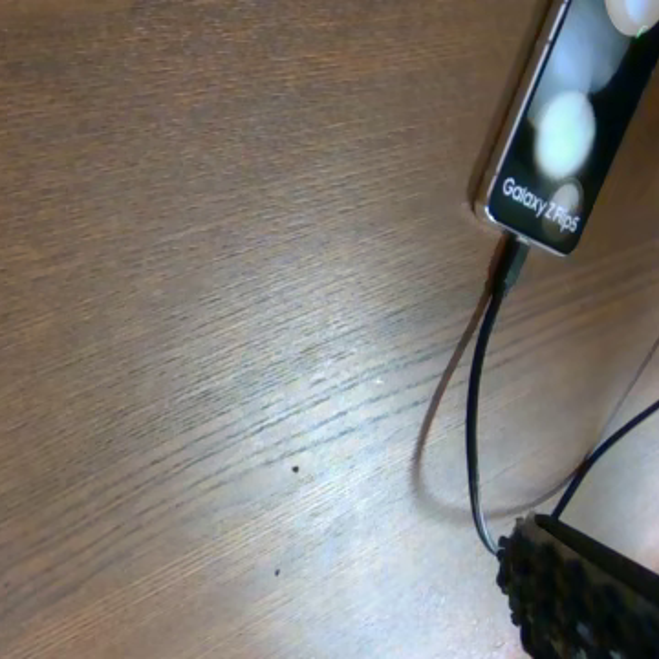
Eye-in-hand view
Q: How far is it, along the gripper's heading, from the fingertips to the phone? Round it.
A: 19 centimeters.
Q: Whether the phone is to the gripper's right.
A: Yep.
